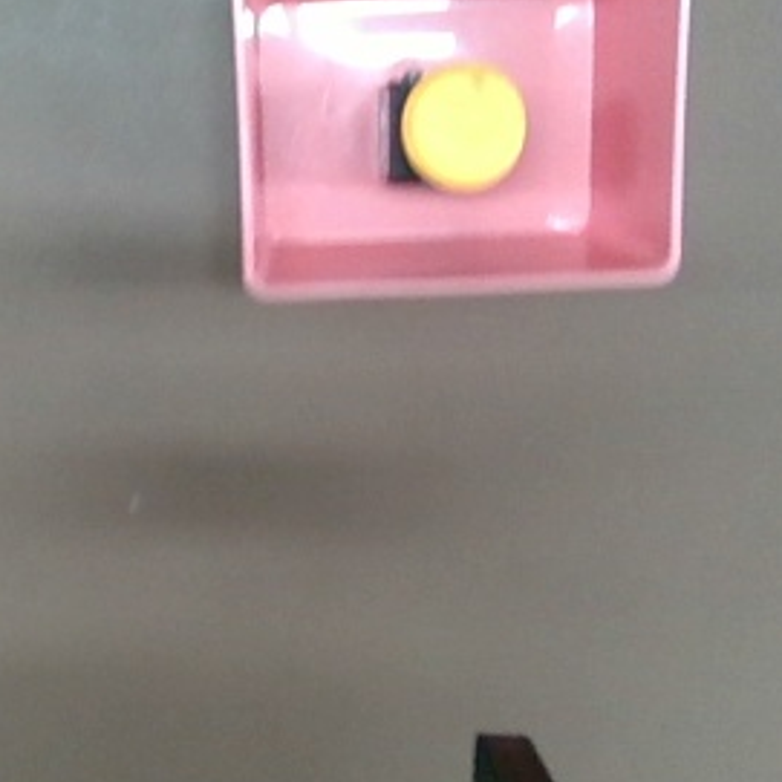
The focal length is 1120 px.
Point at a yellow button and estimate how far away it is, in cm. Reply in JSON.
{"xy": [463, 113], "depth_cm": 34.8}
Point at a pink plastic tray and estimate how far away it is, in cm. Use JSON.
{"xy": [584, 18], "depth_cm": 41.7}
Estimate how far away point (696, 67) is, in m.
0.425
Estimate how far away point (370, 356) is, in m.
0.448
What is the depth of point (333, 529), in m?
0.464
